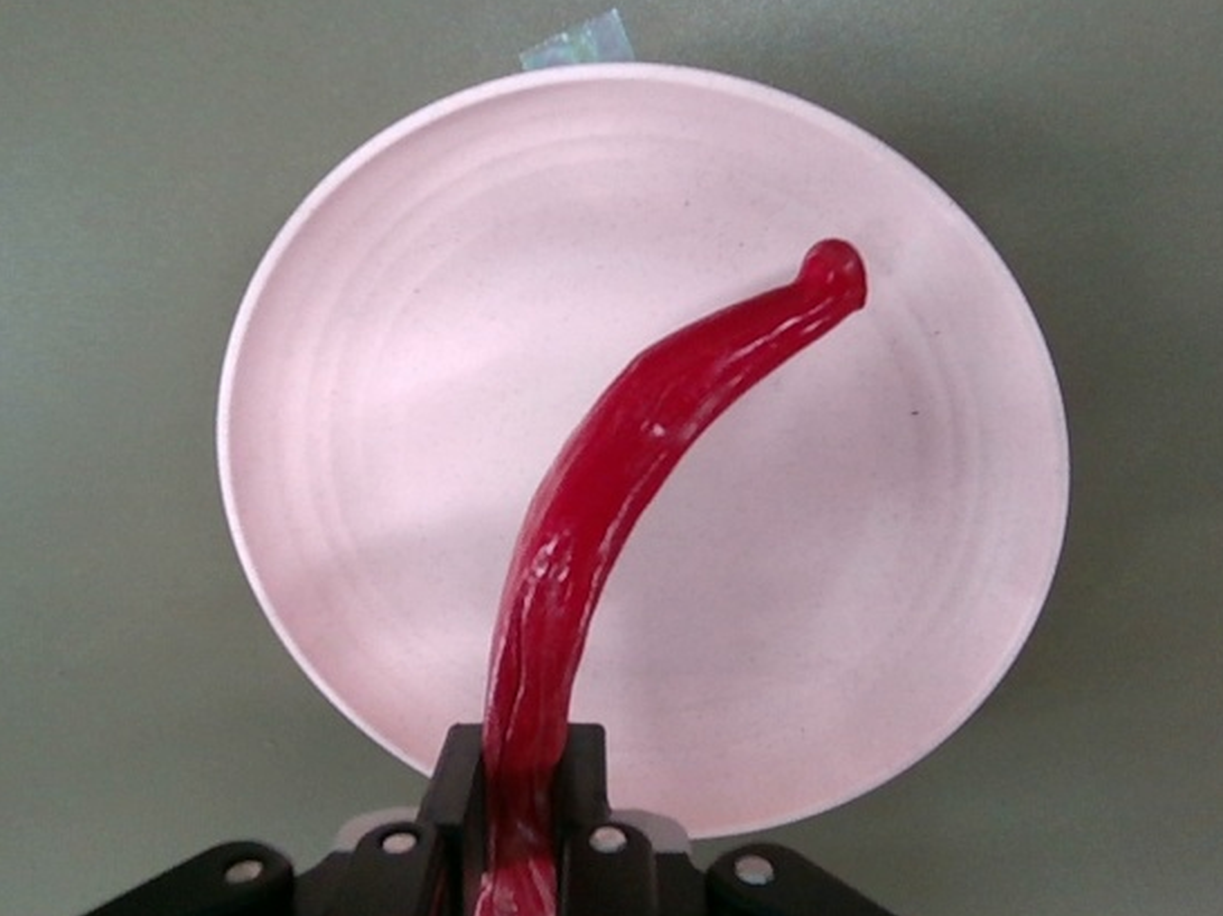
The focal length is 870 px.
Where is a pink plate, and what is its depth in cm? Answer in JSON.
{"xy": [827, 585], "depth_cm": 23.0}
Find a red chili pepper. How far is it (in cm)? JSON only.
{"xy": [668, 395], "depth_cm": 15.2}
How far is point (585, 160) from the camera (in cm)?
19.8
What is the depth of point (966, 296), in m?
0.19
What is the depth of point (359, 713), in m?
0.24
